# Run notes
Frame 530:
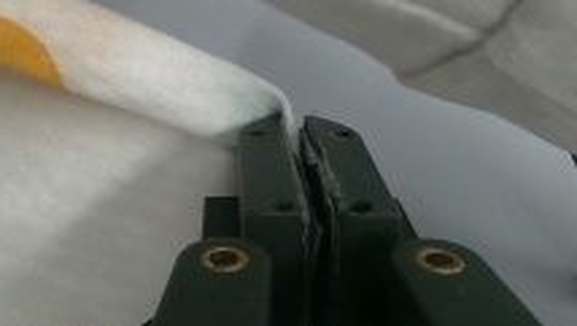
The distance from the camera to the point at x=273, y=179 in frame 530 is 9.1 cm.
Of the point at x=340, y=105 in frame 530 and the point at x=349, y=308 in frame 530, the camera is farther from the point at x=340, y=105 in frame 530.
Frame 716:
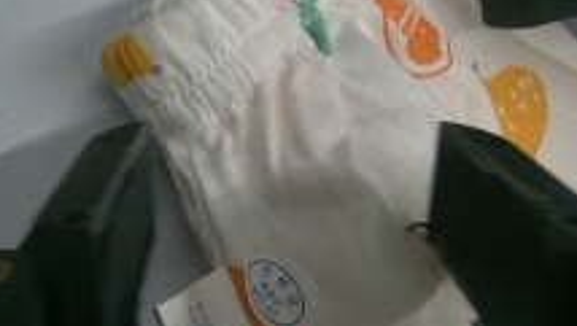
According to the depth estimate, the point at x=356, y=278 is 10.4 cm from the camera.
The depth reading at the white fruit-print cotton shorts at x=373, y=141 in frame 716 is 10.6 cm.
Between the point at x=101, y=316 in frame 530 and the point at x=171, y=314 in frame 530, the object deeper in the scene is the point at x=101, y=316 in frame 530.
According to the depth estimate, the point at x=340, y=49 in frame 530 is 20.1 cm from the camera.
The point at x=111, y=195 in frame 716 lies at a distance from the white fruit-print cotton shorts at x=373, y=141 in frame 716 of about 5.1 cm.
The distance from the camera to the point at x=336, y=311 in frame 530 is 8.4 cm.
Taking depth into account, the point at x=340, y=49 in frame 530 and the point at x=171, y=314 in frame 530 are 15.1 cm apart.
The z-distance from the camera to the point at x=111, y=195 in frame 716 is 7.1 cm.
